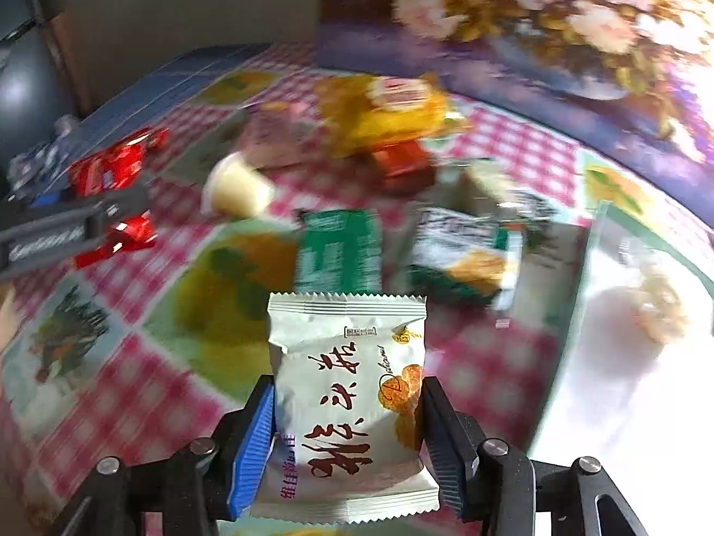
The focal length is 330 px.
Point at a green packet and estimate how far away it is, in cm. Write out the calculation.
Pixel: (339, 251)
Edges: (298, 251), (381, 252)
Span in pixels = sqrt((381 - 298)**2 + (252 - 251)**2) = 83 px
Physical span ~ 4.6 cm
Depth = focal length * physical span / span in pixels = 330 * 4.6 / 83 = 18.3 cm
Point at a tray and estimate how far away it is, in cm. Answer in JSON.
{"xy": [625, 346], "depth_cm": 16.0}
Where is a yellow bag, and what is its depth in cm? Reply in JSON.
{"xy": [387, 113], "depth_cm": 20.4}
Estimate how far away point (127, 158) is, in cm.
16.1
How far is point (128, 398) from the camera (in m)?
0.17
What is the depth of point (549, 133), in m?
0.28
